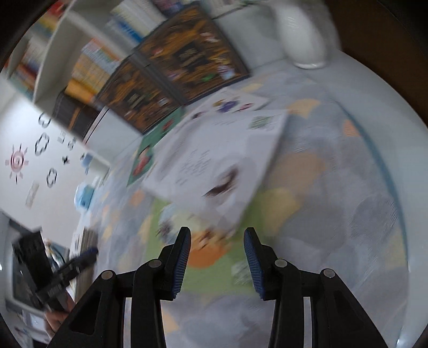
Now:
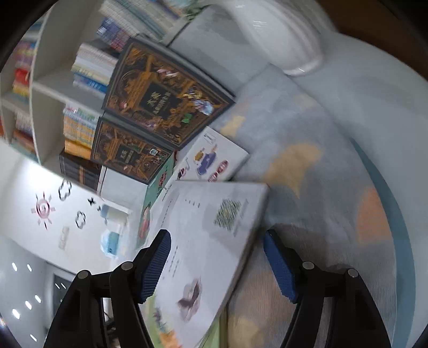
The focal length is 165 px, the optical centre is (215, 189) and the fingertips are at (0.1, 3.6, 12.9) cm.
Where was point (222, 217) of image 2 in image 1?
[255, 126]
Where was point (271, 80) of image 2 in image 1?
[283, 68]
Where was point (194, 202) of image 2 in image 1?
[225, 122]
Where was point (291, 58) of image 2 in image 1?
[304, 57]
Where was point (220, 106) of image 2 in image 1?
[238, 75]
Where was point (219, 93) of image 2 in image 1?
[242, 65]
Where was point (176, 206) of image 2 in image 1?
[201, 129]
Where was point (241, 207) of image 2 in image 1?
[271, 119]
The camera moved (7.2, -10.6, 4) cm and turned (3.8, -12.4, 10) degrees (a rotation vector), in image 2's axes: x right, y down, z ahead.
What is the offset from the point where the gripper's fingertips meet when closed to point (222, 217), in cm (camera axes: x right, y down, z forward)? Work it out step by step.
Match in image 1: (255, 126)
Lens distortion: too large to triangulate
Depth ≈ 15.0 cm
Right of the camera = (x - centre x) * depth / focal length = (222 - 215) * 15.0 / 165 = 0.6 cm
Down from the camera = (y - centre y) * depth / focal length = (217 - 189) * 15.0 / 165 = 2.5 cm
Offset = (right, down, depth) - fingertips = (0.6, 2.5, 15.0) - (0.1, 3.6, 12.9) = (0.5, -1.1, 2.1) cm
Is that point where the fingertips would close? no
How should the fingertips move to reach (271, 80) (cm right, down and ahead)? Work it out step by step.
Match in image 1: (283, 68)
Lens distortion: too large to triangulate
Depth ≈ 20.9 cm
Right of the camera ≈ 8.8 cm
Down from the camera ≈ -17.2 cm
Offset = (right, down, depth) - fingertips = (8.8, -17.2, 20.9) - (0.1, 3.6, 12.9) = (8.7, -20.8, 8.0) cm
Is that point where the fingertips would close? no
